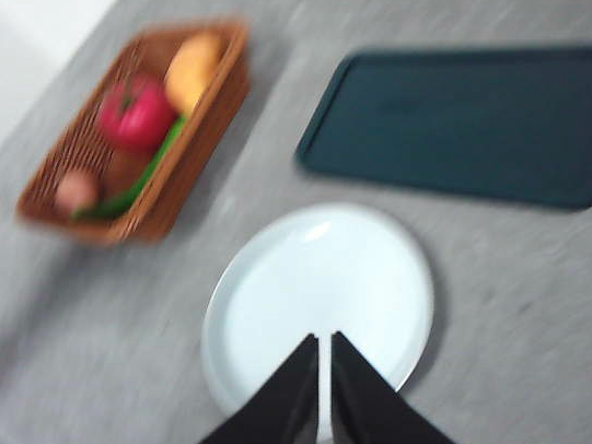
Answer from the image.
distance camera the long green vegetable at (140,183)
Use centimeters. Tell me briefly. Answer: 51.2 cm.
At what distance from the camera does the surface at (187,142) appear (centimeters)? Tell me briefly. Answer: 47.4 cm or so.
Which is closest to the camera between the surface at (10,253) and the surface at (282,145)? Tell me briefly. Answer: The surface at (282,145), by the look of it.
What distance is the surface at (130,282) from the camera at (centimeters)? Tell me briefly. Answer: About 50.0 cm.
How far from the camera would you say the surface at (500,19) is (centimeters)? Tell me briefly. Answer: 46.3 cm or so.
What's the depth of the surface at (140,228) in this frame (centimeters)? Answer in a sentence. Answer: It's 47.7 cm away.
